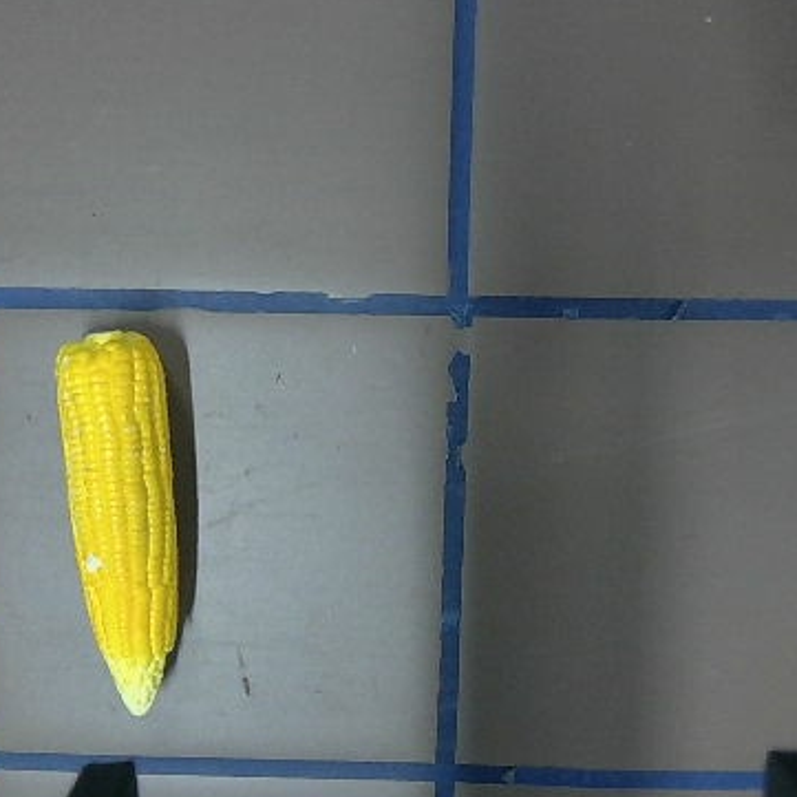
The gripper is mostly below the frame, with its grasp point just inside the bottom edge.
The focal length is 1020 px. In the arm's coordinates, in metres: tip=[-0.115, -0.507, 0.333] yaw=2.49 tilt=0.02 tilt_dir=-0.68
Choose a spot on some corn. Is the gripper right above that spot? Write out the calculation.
Corn: pixel (115, 427)
Where the gripper would land: (405, 453)
Error right in the image ≈ -0.130 m
Error up in the image ≈ 0.020 m
Image right, in the arm's axes = (cos(yaw), sin(yaw)) = (cos(2.49), sin(2.49)) = (-0.795, 0.606)
Image up, in the arm's axes = (-sin(yaw), cos(yaw)) = (-0.606, -0.795)
Move = error right × image right + error up × image up = -0.130 × (-0.795, 0.606) + 0.020 × (-0.606, -0.795) = (0.091, -0.095) m
New position = tip + move = (-0.115, -0.507) + (0.091, -0.095) = (-0.024, -0.602) m
Distance to move = √(0.091² + (-0.095)²) = 0.132 m
Lined up (within 0.02 m)? 0.132 ≥ 0.02, so no
